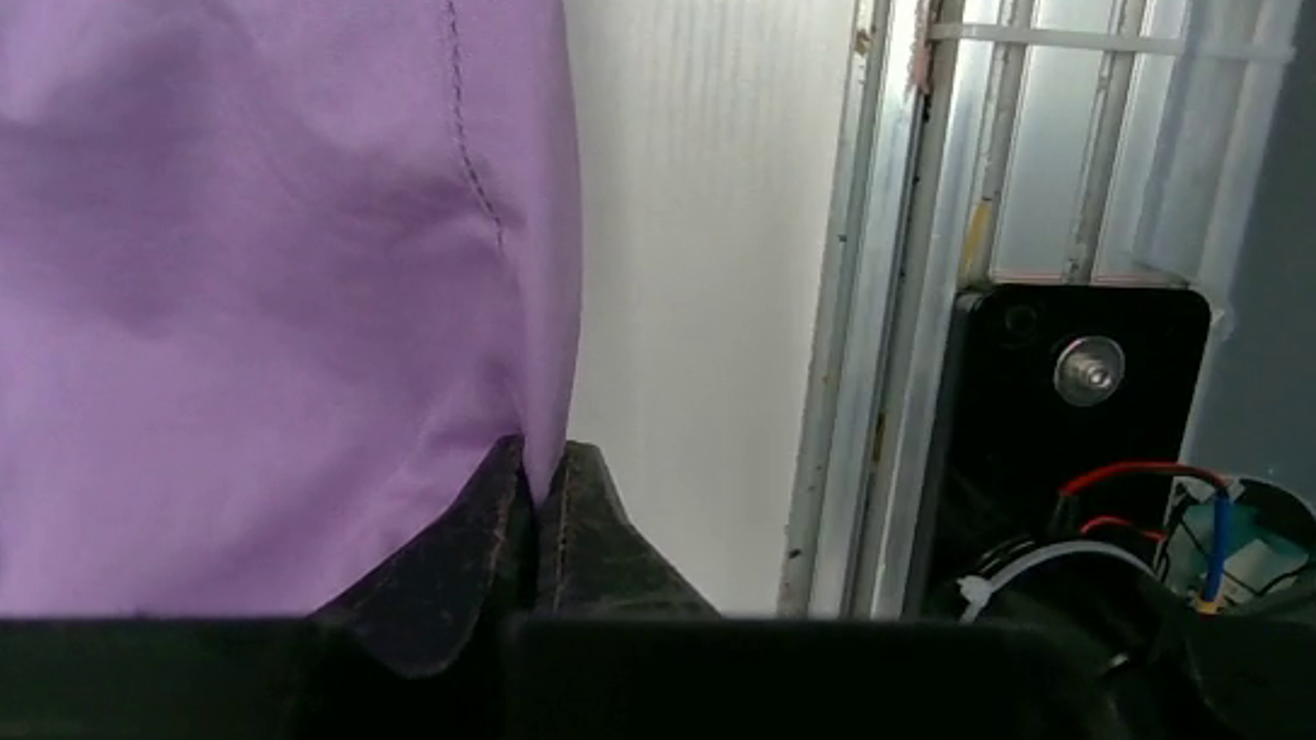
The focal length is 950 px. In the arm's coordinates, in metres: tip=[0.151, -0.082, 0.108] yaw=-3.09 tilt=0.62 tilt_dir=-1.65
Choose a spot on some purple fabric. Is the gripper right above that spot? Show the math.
Purple fabric: pixel (204, 170)
Going straight down, the gripper lands at: (533, 323)
Offset right in the picture ≈ -0.069 m
Offset up in the picture ≈ 0.041 m
Picture right, in the arm's axes = (cos(yaw), sin(yaw)) = (cos(-3.09), sin(-3.09)) = (-0.999, -0.052)
Picture up, in the arm's axes = (-sin(yaw), cos(yaw)) = (0.052, -0.999)
Move = offset right × picture right + offset up × picture up = -0.069 × (-0.999, -0.052) + 0.041 × (0.052, -0.999) = (0.071, -0.037) m
Goal = tip + move = (0.151, -0.082) + (0.071, -0.037) = (0.222, -0.119) m
Distance to move = √(0.071² + (-0.037)²) = 0.080 m
Lined up (within 0.02 m)? 0.080 ≥ 0.02, so no
